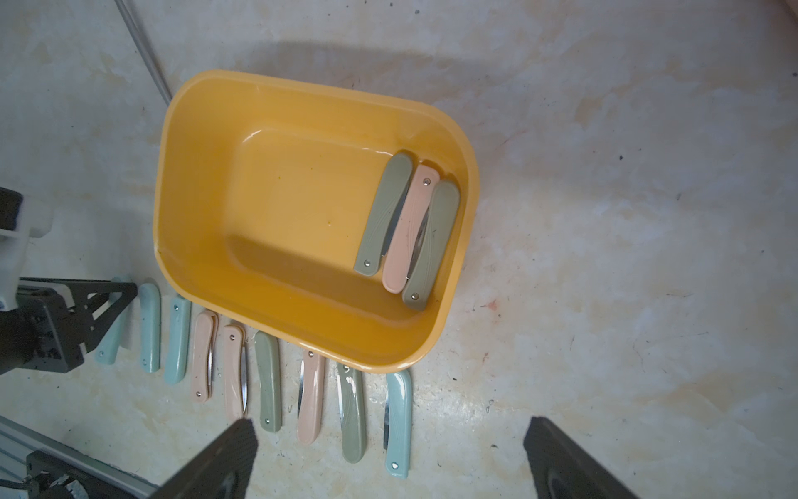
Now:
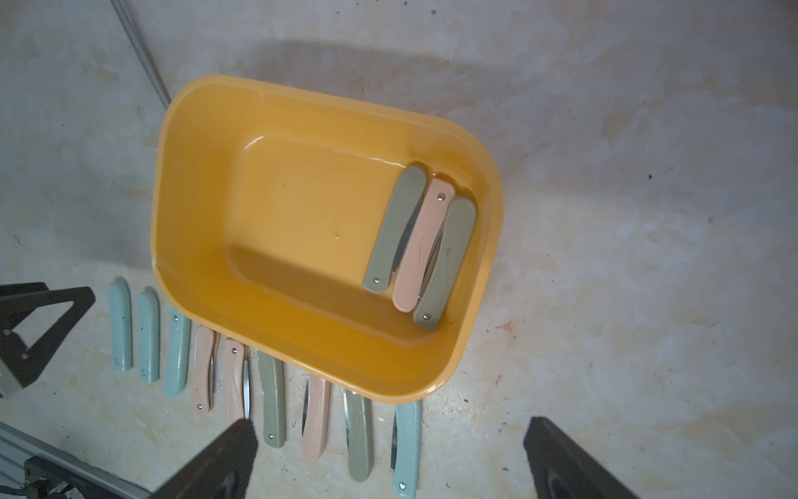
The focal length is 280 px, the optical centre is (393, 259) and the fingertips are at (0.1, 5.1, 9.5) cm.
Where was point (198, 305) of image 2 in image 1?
[201, 289]
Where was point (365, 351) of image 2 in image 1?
[357, 330]
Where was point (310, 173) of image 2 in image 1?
[304, 164]
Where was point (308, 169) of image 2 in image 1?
[302, 160]
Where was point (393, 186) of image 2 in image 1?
[382, 173]
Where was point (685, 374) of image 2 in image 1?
[662, 345]
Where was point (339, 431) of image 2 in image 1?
[333, 414]
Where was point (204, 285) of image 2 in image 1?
[204, 271]
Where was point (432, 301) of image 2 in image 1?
[420, 281]
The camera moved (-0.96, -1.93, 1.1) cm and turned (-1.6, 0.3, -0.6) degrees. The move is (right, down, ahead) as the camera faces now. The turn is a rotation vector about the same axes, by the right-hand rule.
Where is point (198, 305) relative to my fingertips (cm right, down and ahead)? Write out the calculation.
Match in image 1: (201, 289)
Lens distortion: small
Corrected for the turn = (201, 289) rotated by (1.6, -0.3, 0.6) degrees = (199, 279)
Shift in y = 279 - 305 = -26 px
Pixels from centre = 279 - 259 = 20 px
Depth = (focal length × move down - pixels from centre × move ahead) / shift = (280 × (-1.93) - 20 × 1.1) / (-26) = (-540.4 - 22) / (-26) = -562.4 / (-26) = 21.6 cm
Right of the camera ≈ -15.0 cm
Down from the camera ≈ 3.3 cm
From the fingertips = (right, down, depth) - fingertips = (-15.0, 3.3, 21.6) - (0.1, 5.1, 9.5) = (-15.1, -1.8, 12.1) cm
Would the fingertips close on that exact spot? no
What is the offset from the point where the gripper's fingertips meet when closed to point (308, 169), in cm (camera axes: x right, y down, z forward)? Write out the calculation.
Match in image 1: (302, 160)
Lens distortion: small, but non-square pixels can throw off triangulation
Depth ≈ 24.1 cm
Right of the camera ≈ -7.4 cm
Down from the camera ≈ -7.3 cm
From the fingertips = (right, down, depth) - fingertips = (-7.4, -7.3, 24.1) - (0.1, 5.1, 9.5) = (-7.5, -12.4, 14.6) cm
Would the fingertips close on that exact spot? no
